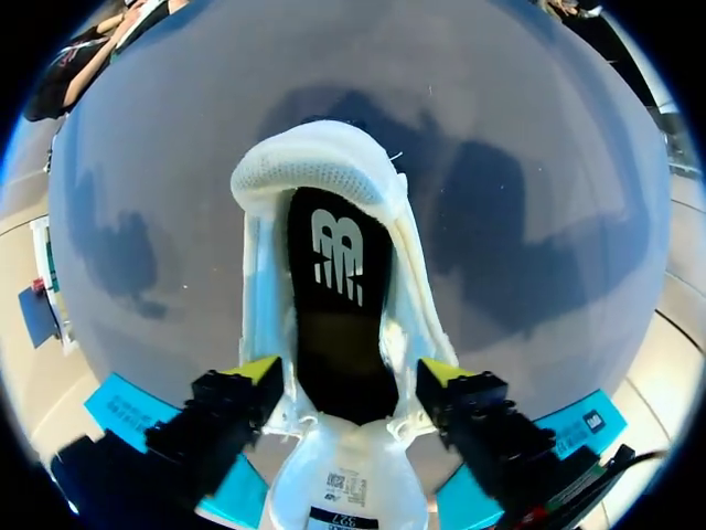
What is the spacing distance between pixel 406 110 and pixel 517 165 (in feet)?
0.340

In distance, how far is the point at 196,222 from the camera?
0.175 metres

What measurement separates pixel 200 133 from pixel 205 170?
0.039m

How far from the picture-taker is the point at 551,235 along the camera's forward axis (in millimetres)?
159

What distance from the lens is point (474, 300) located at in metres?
0.182

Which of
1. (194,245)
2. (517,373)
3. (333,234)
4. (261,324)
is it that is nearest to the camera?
(261,324)

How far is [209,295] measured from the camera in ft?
0.641

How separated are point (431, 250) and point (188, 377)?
13.19 inches

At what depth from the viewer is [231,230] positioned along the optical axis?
0.175 m

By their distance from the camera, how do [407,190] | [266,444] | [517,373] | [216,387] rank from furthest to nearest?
[266,444] > [517,373] > [407,190] > [216,387]

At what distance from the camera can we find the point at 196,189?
0.165 meters

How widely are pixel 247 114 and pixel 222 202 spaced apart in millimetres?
78

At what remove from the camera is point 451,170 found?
152 millimetres

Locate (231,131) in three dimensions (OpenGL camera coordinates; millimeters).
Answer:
(-99, 114, -150)

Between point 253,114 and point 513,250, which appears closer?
point 253,114

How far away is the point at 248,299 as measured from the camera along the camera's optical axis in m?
0.102

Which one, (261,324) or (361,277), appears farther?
(361,277)

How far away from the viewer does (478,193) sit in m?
0.156

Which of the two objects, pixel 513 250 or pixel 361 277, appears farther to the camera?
pixel 513 250

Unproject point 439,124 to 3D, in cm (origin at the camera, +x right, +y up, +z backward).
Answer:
(6.7, 11.0, -14.2)

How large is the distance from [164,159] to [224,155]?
81 mm

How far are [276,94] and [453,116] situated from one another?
0.140 metres

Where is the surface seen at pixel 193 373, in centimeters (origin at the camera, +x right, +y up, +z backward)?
(-20.8, -13.7, -23.4)
